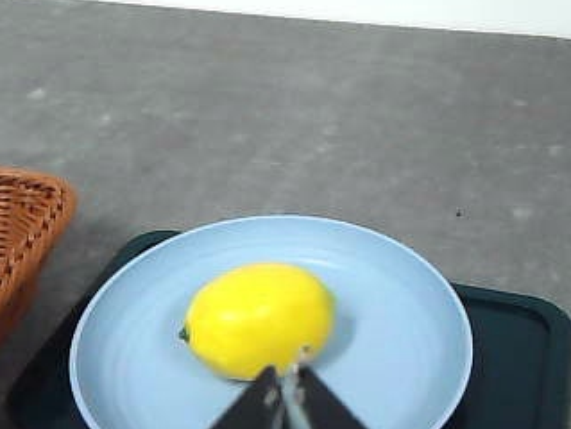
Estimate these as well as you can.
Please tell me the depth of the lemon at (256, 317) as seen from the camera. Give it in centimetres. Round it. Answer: Approx. 37 centimetres
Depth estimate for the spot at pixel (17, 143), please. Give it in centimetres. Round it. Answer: Approx. 62 centimetres
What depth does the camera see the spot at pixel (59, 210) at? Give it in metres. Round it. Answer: Approx. 0.45 metres
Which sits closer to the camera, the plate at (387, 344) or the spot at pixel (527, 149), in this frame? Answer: The plate at (387, 344)
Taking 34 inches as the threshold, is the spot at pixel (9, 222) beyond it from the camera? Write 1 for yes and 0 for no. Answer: 0
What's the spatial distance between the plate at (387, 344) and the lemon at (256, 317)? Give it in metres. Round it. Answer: Approx. 0.08 metres
